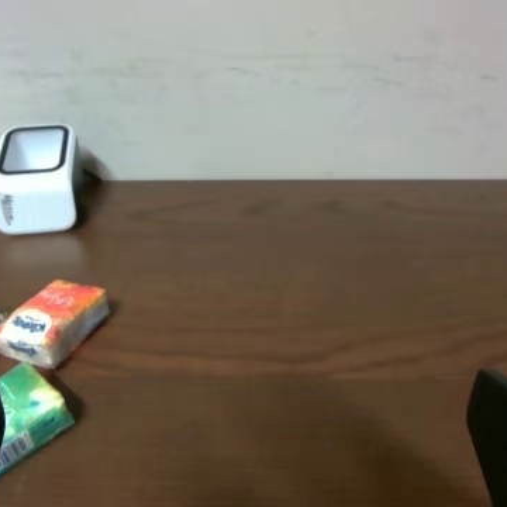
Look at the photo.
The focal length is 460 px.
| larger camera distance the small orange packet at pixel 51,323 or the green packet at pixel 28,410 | the small orange packet |
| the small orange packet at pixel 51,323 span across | 5 cm |
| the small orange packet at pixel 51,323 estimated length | 7 cm |
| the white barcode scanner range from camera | 47 cm |
